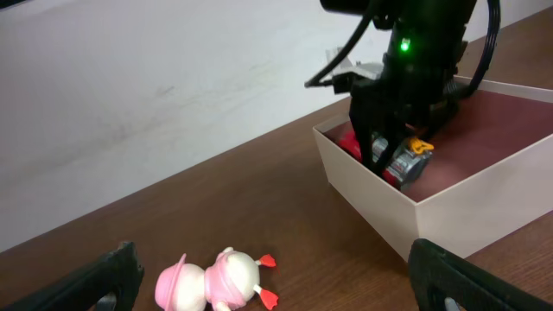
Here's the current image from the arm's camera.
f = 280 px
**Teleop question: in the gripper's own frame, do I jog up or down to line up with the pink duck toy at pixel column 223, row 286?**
Down

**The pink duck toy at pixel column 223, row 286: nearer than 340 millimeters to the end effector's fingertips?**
Yes

